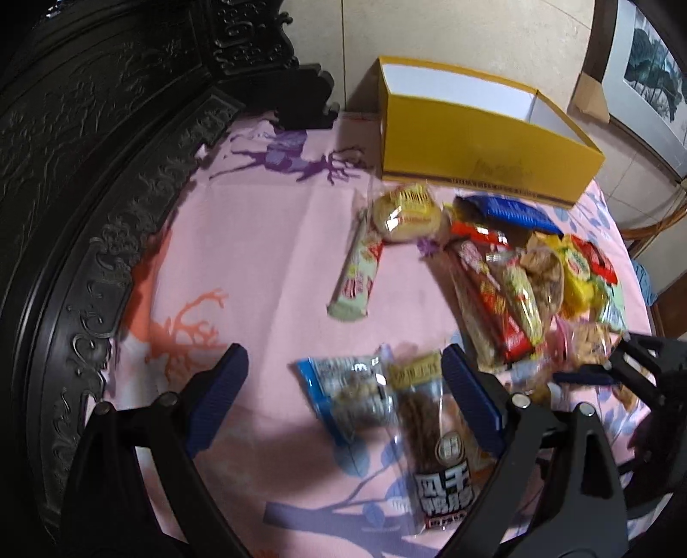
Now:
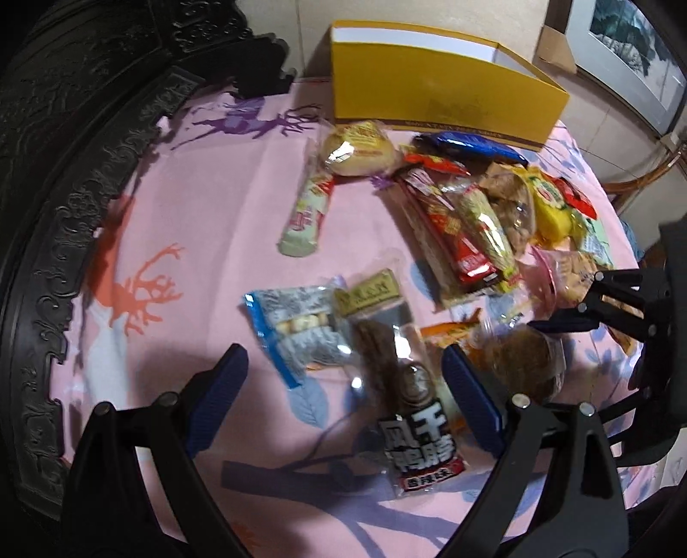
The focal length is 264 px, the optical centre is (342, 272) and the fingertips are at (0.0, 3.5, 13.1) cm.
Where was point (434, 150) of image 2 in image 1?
[479, 217]
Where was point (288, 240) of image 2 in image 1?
[339, 306]
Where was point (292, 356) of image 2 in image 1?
[344, 420]
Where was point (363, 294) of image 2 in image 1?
[416, 373]
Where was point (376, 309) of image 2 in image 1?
[424, 384]
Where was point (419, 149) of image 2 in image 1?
[464, 215]
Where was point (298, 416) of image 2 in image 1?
[343, 469]
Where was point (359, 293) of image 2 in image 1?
[412, 372]
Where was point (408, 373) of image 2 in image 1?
[446, 440]
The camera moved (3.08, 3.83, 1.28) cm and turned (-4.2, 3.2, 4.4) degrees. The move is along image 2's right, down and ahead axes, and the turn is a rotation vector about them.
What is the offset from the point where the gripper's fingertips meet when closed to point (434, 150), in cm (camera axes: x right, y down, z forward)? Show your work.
Same point in image 1: (479, 217)
Lens distortion: too large to triangulate
Estimated depth ≈ 24.6 cm
Right of the camera ≈ 9.7 cm
Down from the camera ≈ -13.0 cm
Offset = (right, down, depth) − fingertips = (9.7, -13.0, 24.6) − (0.0, 3.5, 13.1) = (9.7, -16.5, 11.5) cm
If I closed now, would that point be between the fingertips? no
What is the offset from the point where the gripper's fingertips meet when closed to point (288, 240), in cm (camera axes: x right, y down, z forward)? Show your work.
Same point in image 1: (339, 306)
Lens distortion: small
With the camera's turn undone = (339, 306) rotated by (4.2, -3.2, -4.4) degrees = (326, 287)
Parallax in y = 287 − 240 = 47 px
Pixels from centre = 287 − 272 = 15 px
Depth = (focal length × move down − pixels from centre × move ahead) ÷ parallax = (264 × 3.83 − 15 × 1.28) ÷ 47 = (1011.12 − 19.2) ÷ 47 = 991.92 ÷ 47 = 21.1 cm
Right of the camera ≈ -4.5 cm
Down from the camera ≈ -2.6 cm
Offset = (right, down, depth) − fingertips = (-4.5, -2.6, 21.1) − (0.0, 3.5, 13.1) = (-4.5, -6.1, 8.0) cm
If I closed now, would that point be between the fingertips? no
